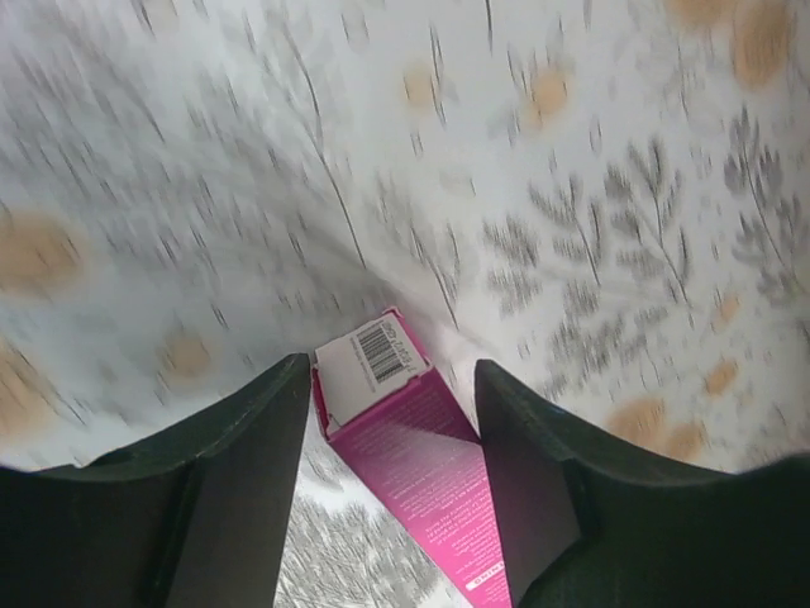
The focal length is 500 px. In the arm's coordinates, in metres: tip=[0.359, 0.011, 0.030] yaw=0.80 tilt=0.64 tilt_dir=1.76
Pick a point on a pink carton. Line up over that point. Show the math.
Pink carton: pixel (392, 418)
Going straight down, the gripper lands at: (390, 368)
Offset right in the image ≈ -0.009 m
Offset up in the image ≈ -0.001 m
Image right, in the arm's axes = (cos(yaw), sin(yaw)) = (cos(0.80), sin(0.80)) = (0.697, 0.717)
Image up, in the arm's axes = (-sin(yaw), cos(yaw)) = (-0.717, 0.697)
Move = offset right × image right + offset up × image up = -0.009 × (0.697, 0.717) + (-0.001) × (-0.717, 0.697) = (-0.006, -0.007) m
Goal = tip + move = (0.359, 0.011) + (-0.006, -0.007) = (0.353, 0.004) m
Length of the move = √((-0.006)² + (-0.007)²) = 0.009 m
Lined up already (within 0.02 m)? 0.009 < 0.02, so yes
